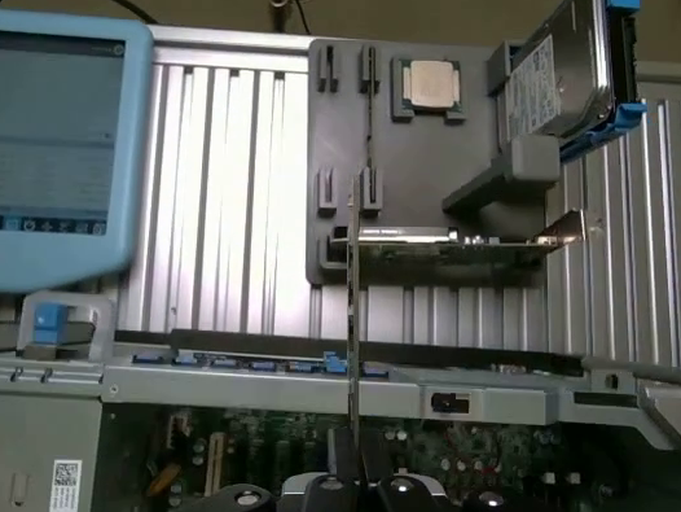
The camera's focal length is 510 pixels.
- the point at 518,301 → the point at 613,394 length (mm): 167
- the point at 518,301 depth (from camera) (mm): 450
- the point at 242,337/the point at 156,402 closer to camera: point at 156,402
